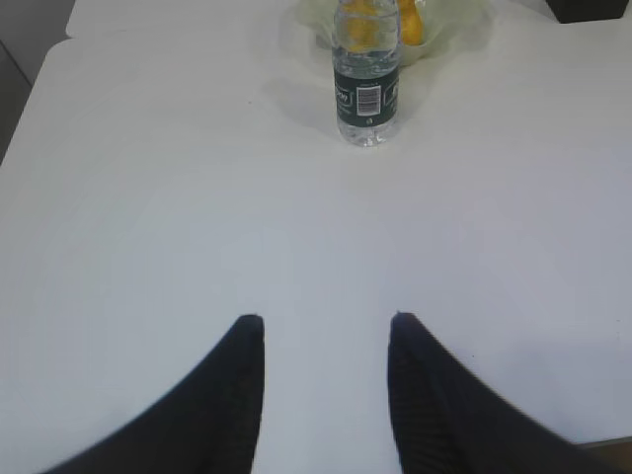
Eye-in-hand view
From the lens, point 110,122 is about 0.538 meters away.
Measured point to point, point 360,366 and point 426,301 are 0.072 meters apart.
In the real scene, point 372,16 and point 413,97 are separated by 0.154 meters, point to point.
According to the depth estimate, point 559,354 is 0.338 meters from the camera.
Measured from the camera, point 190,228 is 0.437 meters away.
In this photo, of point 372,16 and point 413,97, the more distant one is point 413,97.
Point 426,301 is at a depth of 0.371 meters.
